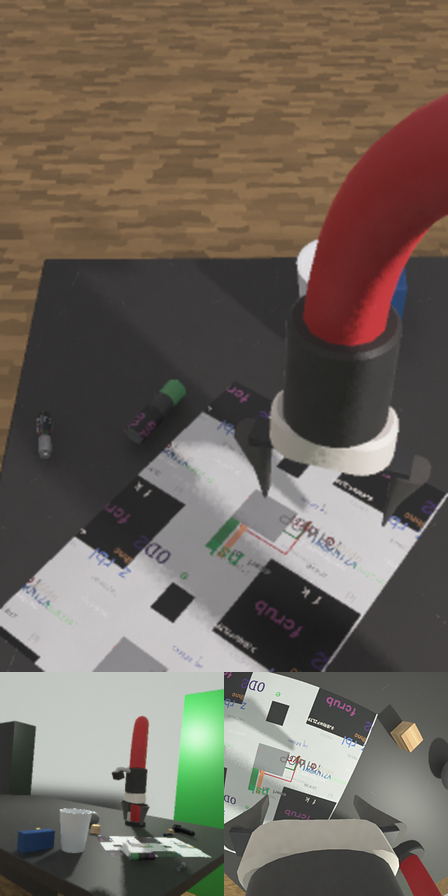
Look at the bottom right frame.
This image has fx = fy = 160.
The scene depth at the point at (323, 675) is 0.157 m.
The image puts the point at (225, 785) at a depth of 0.183 m.
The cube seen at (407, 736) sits 0.180 m from the camera.
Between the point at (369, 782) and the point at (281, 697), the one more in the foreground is the point at (281, 697).
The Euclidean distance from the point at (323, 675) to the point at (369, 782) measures 0.152 m.
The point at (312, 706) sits 0.169 m from the camera.
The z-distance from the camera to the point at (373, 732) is 0.198 m.
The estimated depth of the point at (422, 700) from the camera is 0.192 m.
